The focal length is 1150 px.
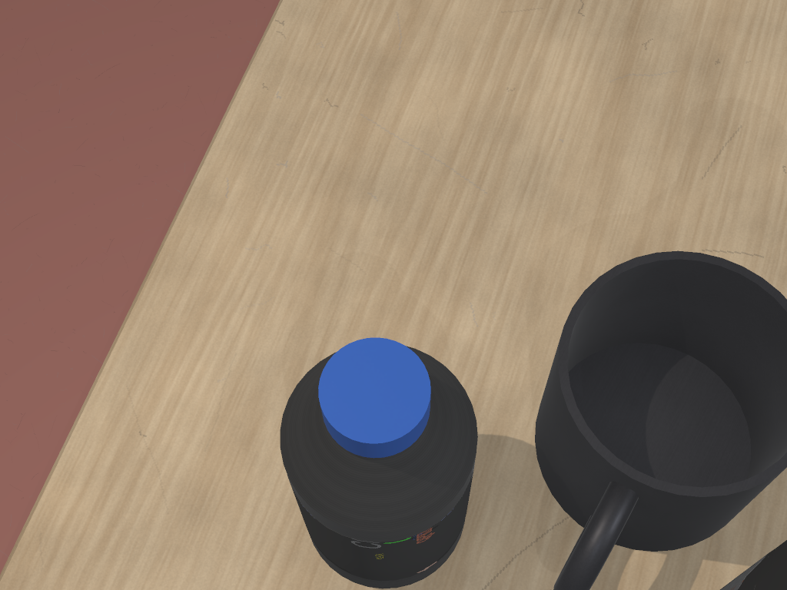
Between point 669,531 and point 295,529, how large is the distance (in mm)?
133

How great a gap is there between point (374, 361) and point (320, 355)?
0.456ft

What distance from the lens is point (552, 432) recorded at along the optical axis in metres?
0.386

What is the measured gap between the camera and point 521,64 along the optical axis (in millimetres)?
501

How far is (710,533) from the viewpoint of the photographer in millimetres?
404

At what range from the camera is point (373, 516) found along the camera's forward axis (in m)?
0.325

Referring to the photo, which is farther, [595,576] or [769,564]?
[595,576]

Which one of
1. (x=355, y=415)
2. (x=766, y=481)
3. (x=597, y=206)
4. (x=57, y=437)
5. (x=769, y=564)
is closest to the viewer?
(x=769, y=564)

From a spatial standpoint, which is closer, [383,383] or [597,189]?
[383,383]

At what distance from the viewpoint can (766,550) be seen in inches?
16.19

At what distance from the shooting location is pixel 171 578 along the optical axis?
41.0cm

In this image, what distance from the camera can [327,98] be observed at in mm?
495

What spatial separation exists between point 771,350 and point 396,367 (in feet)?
0.494

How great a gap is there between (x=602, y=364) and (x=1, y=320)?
935mm

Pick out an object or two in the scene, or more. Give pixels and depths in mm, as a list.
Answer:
- bottle (380, 461): 314 mm

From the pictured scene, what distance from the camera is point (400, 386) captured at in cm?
30.5

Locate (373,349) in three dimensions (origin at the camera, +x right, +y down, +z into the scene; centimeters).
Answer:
(-0.5, 1.5, 31.0)

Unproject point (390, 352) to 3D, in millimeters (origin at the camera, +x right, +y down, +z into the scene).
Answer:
(-1, 15, 309)
